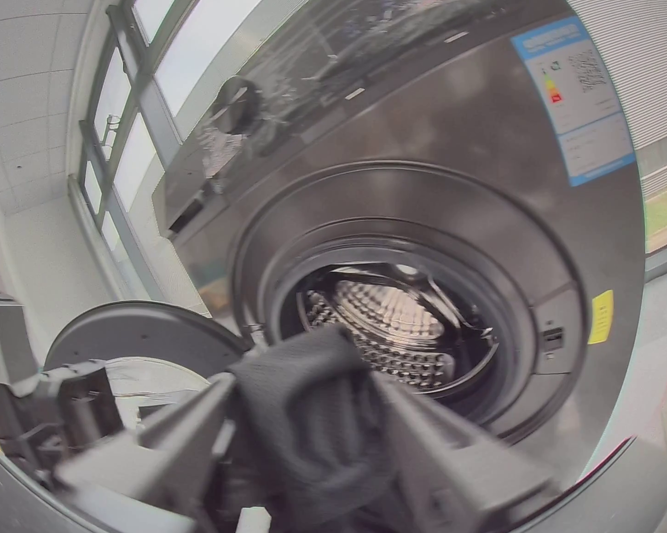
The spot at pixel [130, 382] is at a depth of 11 inches.
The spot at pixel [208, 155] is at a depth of 10 inches.
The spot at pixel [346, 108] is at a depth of 7 inches.
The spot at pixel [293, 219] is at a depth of 10 inches.
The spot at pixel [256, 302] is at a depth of 13 inches.
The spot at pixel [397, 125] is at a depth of 6 inches.
